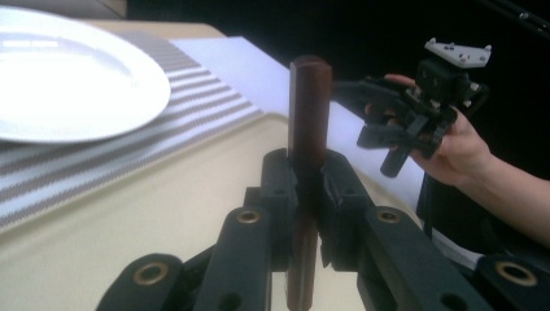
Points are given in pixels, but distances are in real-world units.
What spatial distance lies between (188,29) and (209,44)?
104 mm

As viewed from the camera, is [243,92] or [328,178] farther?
[243,92]

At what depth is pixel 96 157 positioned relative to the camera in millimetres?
254

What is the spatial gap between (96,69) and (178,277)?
1.168 ft

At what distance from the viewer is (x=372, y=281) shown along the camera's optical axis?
67 mm

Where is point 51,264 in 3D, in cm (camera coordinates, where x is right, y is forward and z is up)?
(-14.3, 17.9, -7.0)

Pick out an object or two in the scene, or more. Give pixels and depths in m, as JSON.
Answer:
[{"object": "handle", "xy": [310, 110], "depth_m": 0.082}]

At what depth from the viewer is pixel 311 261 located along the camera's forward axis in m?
0.099

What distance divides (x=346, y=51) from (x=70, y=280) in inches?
42.22

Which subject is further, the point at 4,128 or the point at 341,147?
the point at 341,147

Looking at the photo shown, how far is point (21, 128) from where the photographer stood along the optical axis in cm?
21.6

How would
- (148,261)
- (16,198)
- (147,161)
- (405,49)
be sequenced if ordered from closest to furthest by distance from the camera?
(148,261)
(16,198)
(147,161)
(405,49)

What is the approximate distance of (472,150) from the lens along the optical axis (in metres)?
0.305

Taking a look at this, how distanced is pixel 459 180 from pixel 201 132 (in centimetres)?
32.4

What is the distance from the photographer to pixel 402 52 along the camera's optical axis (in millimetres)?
992

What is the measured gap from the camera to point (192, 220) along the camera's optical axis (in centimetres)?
24.6

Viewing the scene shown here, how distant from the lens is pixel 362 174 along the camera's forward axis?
1.322 feet

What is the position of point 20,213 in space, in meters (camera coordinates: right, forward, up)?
(-0.178, 0.195, -0.040)
